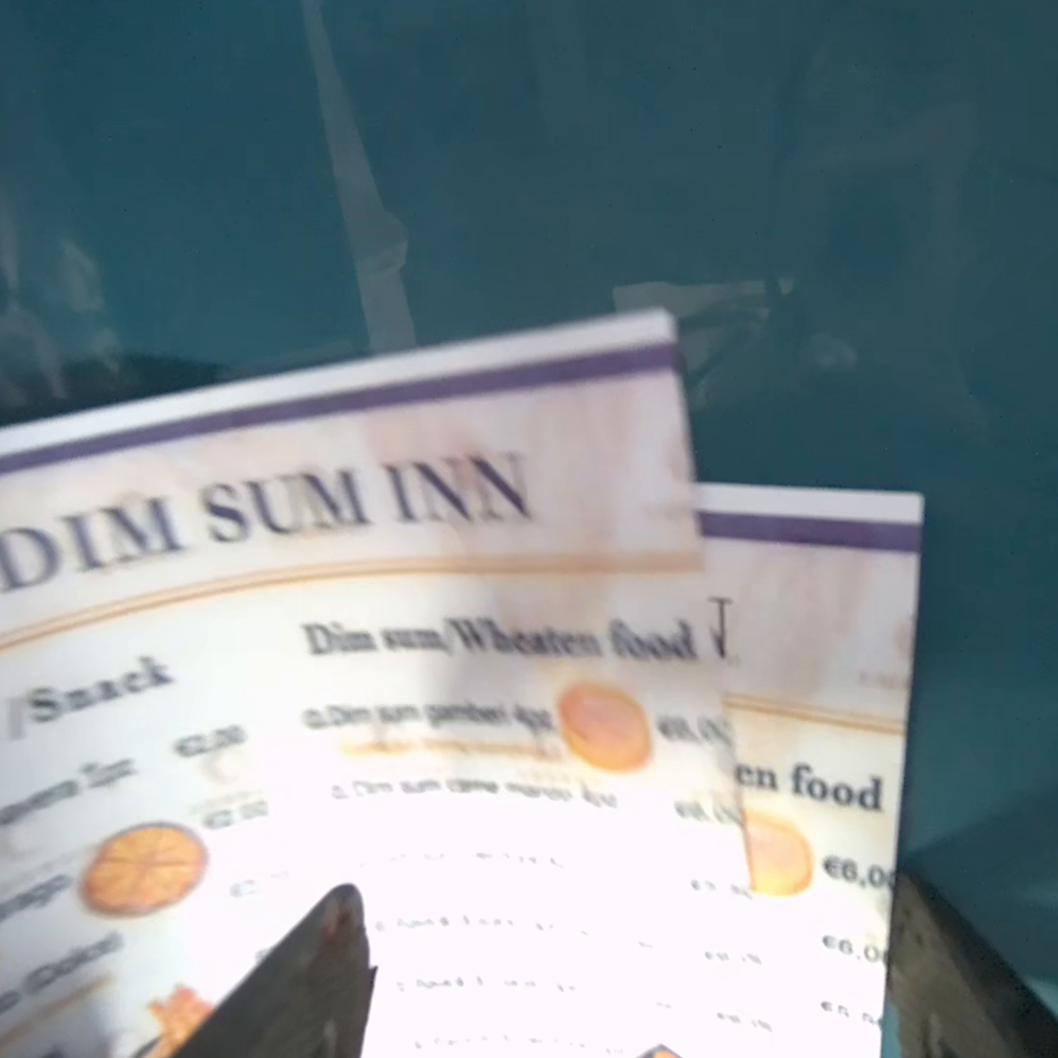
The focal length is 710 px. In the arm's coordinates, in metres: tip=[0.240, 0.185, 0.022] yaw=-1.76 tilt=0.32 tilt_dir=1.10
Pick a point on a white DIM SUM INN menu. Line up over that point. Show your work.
White DIM SUM INN menu: pixel (51, 690)
Going straight down, the gripper lands at: (640, 903)
Error right in the image ≈ -0.073 m
Error up in the image ≈ 0.030 m
Image right, in the arm's axes = (cos(yaw), sin(yaw)) = (cos(-1.76), sin(-1.76)) = (-0.188, -0.982)
Image up, in the arm's axes = (-sin(yaw), cos(yaw)) = (0.982, -0.188)
Move = error right × image right + error up × image up = -0.073 × (-0.188, -0.982) + 0.030 × (0.982, -0.188) = (0.043, 0.066) m
New position = tip + move = (0.240, 0.185) + (0.043, 0.066) = (0.283, 0.251) m
Length of the move = √(0.043² + 0.066²) = 0.079 m
Lined up already (within 0.02 m)? 0.079 ≥ 0.02, so no
